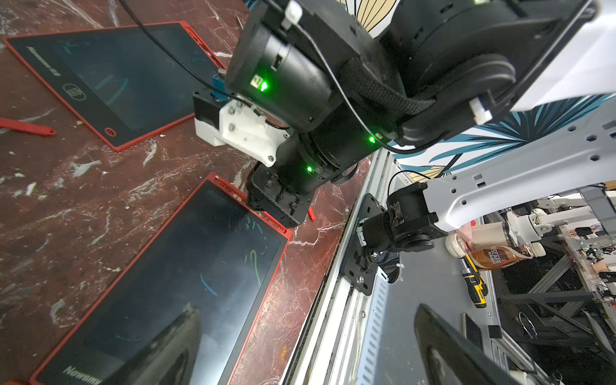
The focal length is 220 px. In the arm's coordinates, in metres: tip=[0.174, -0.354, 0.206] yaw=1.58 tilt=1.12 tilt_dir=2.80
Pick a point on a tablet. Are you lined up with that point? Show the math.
Tablet: pixel (110, 74)
Going straight down, the gripper lands at: (201, 322)
Offset right in the picture: about -0.168 m
Offset up in the picture: about 0.248 m
Picture right, in the arm's axes = (cos(yaw), sin(yaw)) = (cos(1.58), sin(1.58)) = (-0.009, 1.000)
Picture up, in the arm's axes = (-sin(yaw), cos(yaw)) = (-1.000, -0.009)
Move = offset right * picture right + offset up * picture up = -0.168 * (-0.009, 1.000) + 0.248 * (-1.000, -0.009) = (-0.246, -0.170) m
New position = tip + move = (0.174, -0.354) + (-0.246, -0.170) = (-0.072, -0.524) m
Distance to move = sqrt((-0.246)^2 + (-0.170)^2) = 0.299 m
Lined up (within 0.02 m)? 0.299 >= 0.02, so no
